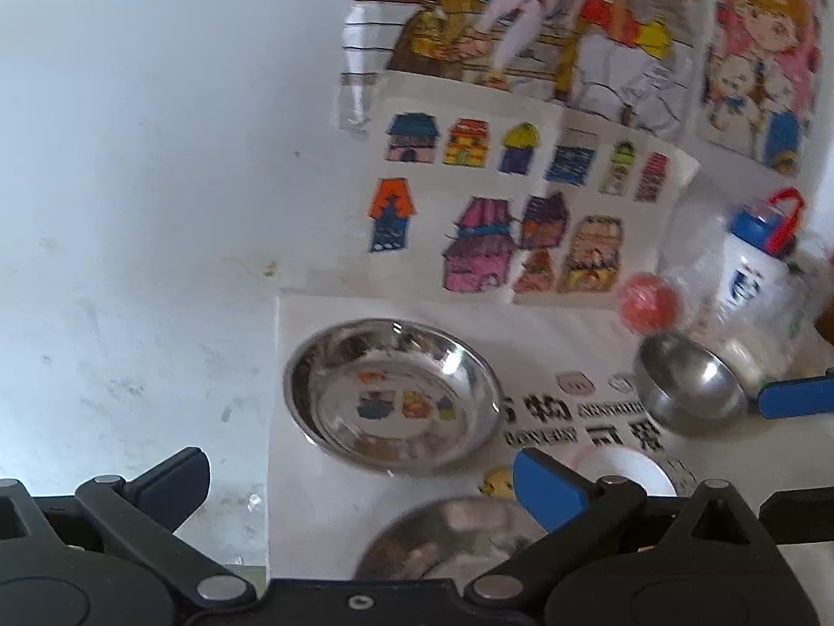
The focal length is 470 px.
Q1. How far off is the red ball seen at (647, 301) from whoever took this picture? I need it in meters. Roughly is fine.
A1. 0.45 meters

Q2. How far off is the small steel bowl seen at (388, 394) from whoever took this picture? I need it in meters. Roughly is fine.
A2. 0.37 meters

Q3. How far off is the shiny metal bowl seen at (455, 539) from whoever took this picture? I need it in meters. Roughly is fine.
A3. 0.26 meters

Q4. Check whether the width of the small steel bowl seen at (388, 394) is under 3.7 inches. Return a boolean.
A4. false

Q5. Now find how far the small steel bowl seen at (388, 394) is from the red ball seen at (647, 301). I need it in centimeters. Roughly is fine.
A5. 32 centimeters

